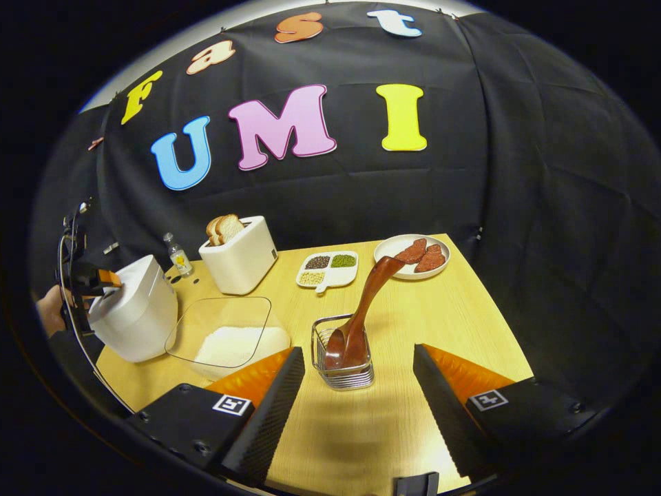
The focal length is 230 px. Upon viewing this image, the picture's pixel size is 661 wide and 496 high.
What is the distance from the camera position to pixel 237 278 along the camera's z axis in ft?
1.74

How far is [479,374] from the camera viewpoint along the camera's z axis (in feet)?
0.25

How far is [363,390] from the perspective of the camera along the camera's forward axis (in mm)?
257

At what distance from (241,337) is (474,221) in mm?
936

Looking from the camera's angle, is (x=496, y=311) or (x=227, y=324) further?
(x=227, y=324)

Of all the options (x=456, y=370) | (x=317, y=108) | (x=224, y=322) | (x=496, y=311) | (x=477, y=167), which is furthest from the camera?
(x=477, y=167)

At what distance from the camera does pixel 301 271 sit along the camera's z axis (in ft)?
1.95

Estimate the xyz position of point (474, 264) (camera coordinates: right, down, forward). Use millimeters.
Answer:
(654, 85, 854)

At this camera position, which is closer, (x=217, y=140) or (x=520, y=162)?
(x=520, y=162)

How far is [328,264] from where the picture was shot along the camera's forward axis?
1.959ft

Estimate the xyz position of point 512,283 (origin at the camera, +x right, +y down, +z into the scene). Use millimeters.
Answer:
(679, 149, 609)

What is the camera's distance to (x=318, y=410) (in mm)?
236

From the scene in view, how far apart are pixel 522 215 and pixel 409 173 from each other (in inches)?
17.61

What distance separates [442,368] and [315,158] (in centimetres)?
73.4

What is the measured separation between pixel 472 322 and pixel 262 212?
0.75 m

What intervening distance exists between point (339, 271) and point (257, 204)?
0.44 m

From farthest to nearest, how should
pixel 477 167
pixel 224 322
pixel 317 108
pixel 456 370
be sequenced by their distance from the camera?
1. pixel 477 167
2. pixel 317 108
3. pixel 224 322
4. pixel 456 370

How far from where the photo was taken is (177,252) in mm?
667

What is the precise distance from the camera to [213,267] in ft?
1.69

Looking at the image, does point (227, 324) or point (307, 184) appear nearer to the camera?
point (227, 324)

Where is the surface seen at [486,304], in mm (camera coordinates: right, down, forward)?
(306, 126, 344)

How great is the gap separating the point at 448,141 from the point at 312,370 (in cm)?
87.0

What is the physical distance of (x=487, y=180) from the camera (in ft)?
2.22
